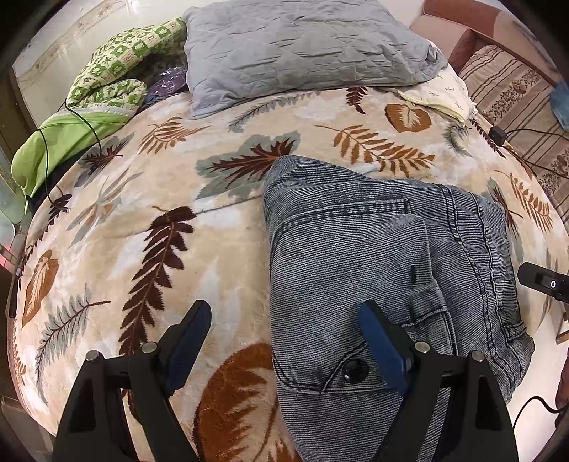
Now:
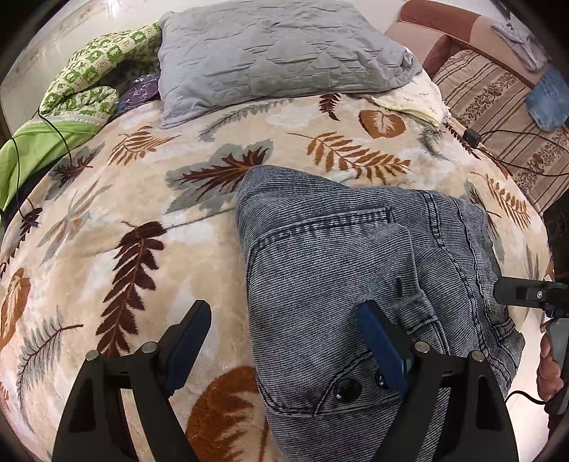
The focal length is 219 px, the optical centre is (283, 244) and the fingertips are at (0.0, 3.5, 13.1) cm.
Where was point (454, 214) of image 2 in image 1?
[472, 210]
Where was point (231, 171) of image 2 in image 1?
[259, 160]
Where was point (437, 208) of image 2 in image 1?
[456, 202]
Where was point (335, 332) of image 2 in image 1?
[348, 314]
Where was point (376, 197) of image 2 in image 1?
[395, 188]
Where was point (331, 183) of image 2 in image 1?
[353, 174]
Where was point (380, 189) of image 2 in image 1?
[400, 181]
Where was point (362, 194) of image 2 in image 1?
[382, 185]
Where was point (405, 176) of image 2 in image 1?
[428, 171]
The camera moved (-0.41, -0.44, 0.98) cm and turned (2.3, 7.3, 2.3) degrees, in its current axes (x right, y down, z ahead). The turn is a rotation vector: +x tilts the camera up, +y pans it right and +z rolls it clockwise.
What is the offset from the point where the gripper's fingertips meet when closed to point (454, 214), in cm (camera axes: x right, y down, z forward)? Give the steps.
Same point in image 1: (472, 210)
Lens distortion: too large to triangulate
Depth ≈ 14.4 cm
Right of the camera ≈ 14.6 cm
Down from the camera ≈ -2.6 cm
From the fingertips = (right, down, depth) - fingertips = (14.6, -2.6, 14.4) - (0.0, 3.5, 13.1) = (14.6, -6.1, 1.3) cm
Would the fingertips close on that exact spot? no
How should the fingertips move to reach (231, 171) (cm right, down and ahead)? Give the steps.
Same point in image 1: (259, 160)
Lens distortion: small
Corrected for the turn = (259, 160) rotated by (-2.3, -7.3, -2.3) degrees = (228, 170)
Disparity in x = 228 - 231 = -3 px, too small to triangulate
Depth ≈ 25.0 cm
Right of the camera ≈ -6.3 cm
Down from the camera ≈ -9.0 cm
From the fingertips = (right, down, depth) - fingertips = (-6.3, -9.0, 25.0) - (0.0, 3.5, 13.1) = (-6.3, -12.5, 11.9) cm
Would the fingertips close on that exact spot? no
